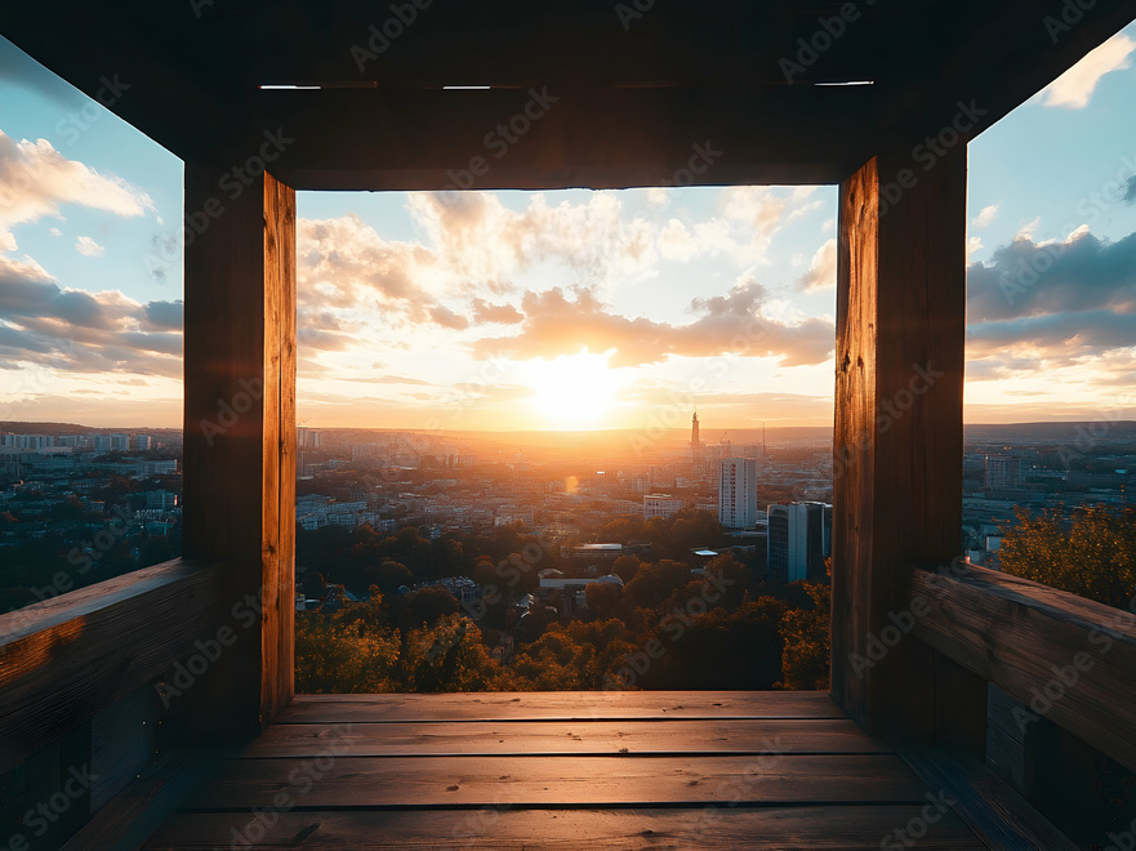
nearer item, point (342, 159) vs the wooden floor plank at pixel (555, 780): The wooden floor plank at pixel (555, 780).
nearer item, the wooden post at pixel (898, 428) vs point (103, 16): Point (103, 16).
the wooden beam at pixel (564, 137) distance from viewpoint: 2.19 meters.
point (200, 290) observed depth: 2.21 meters.
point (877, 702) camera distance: 2.13 meters.
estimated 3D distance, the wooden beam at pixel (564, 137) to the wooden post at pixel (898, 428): 1.63 meters.
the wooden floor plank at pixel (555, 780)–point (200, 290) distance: 2.14 meters.
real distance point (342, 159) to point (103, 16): 0.76 meters.
